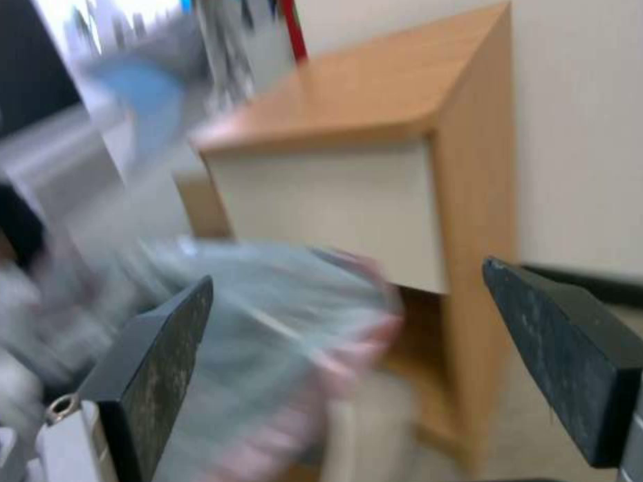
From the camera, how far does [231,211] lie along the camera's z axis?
584 mm

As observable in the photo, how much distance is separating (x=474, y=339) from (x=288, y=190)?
28.9cm

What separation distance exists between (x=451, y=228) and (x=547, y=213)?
0.41m

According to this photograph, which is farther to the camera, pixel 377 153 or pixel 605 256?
pixel 605 256

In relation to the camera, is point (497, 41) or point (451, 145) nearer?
point (451, 145)

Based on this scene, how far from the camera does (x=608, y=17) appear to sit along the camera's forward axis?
47.0 cm

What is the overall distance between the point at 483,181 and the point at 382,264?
0.15 metres

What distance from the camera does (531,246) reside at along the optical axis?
0.68 metres

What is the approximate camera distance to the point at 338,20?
689mm

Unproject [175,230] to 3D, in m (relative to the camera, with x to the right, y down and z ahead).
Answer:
(-0.687, -0.037, 1.599)

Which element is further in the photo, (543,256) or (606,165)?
(543,256)

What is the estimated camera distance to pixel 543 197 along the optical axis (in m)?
0.63

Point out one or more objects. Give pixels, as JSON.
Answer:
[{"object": "bag", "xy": [267, 326]}]

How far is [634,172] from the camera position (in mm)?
534

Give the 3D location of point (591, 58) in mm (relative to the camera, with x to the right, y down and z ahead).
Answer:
(403, -204, 499)

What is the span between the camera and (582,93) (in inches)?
20.62

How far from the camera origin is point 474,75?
1.226ft
